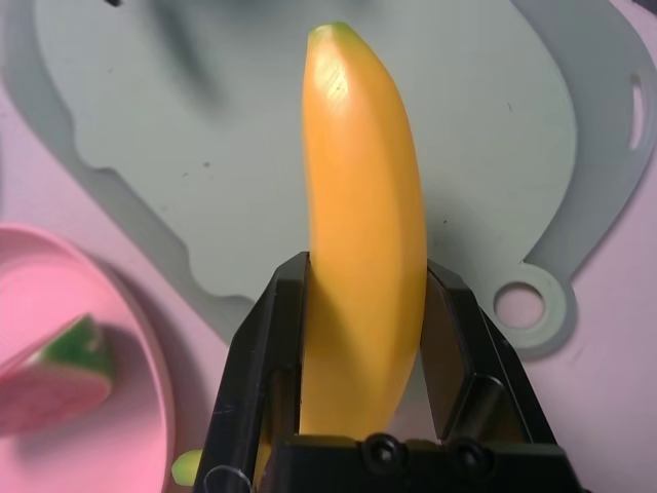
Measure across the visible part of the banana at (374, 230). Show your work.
True size ≈ 3.1 cm
Endpoints: (310, 230), (425, 231)
Size in the image = √((425 - 310)² + (231 - 230)²) = 115 px
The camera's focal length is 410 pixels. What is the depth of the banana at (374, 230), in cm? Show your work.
Distance = focal length · true size / size in the image = 410 · 3.1 / 115 = 11.1 cm
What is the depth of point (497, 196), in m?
0.17
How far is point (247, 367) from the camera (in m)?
0.08
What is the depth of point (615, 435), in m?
0.16
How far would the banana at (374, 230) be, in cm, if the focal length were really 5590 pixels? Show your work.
Distance = focal length · true size / size in the image = 5590 · 3.1 / 115 = 150.7 cm
